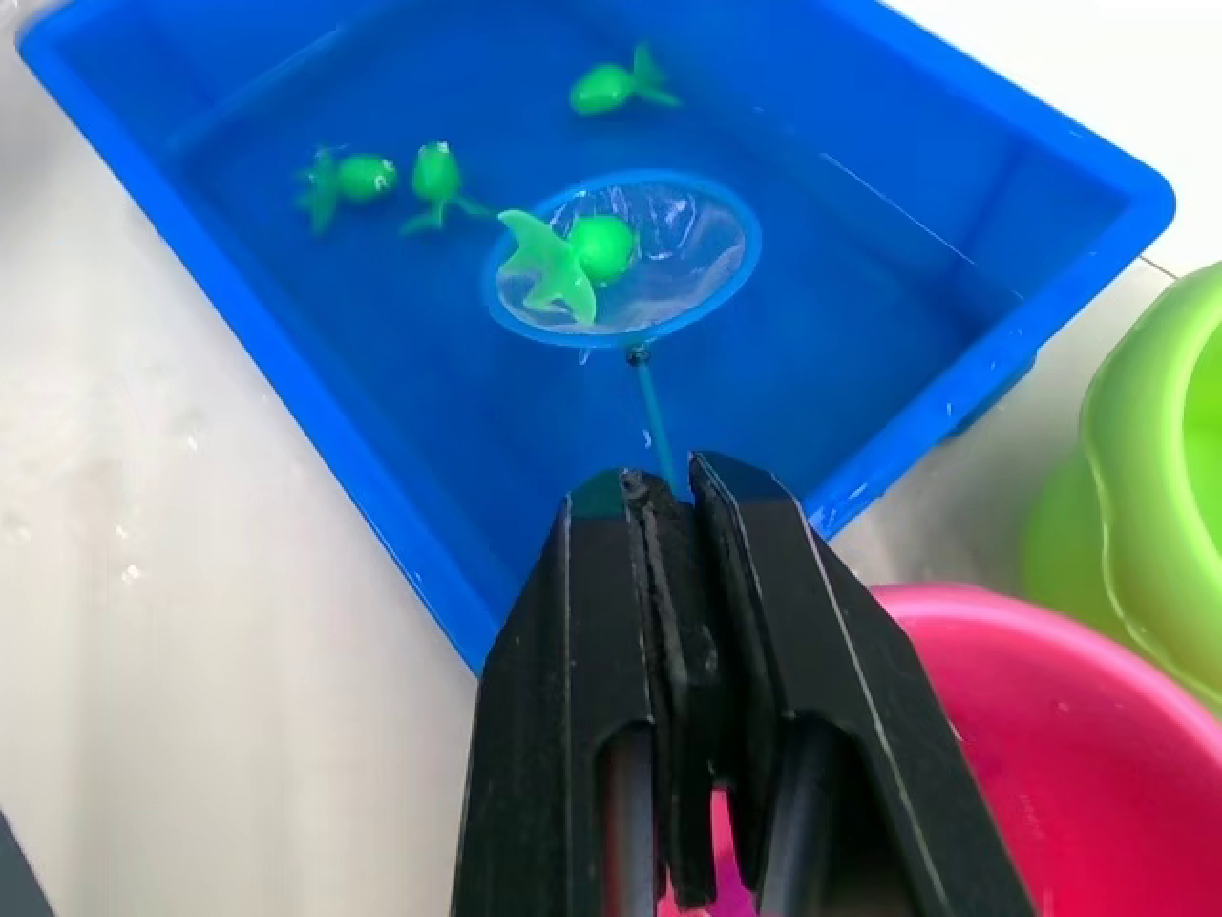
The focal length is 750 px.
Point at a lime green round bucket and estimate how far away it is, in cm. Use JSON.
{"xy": [1121, 545], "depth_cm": 14.2}
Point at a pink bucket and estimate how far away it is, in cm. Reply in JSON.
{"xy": [1148, 763], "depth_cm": 12.6}
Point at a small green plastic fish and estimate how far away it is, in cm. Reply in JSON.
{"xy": [434, 176], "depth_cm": 25.5}
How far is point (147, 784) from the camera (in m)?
0.211
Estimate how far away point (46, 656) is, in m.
0.230
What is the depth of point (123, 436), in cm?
25.8
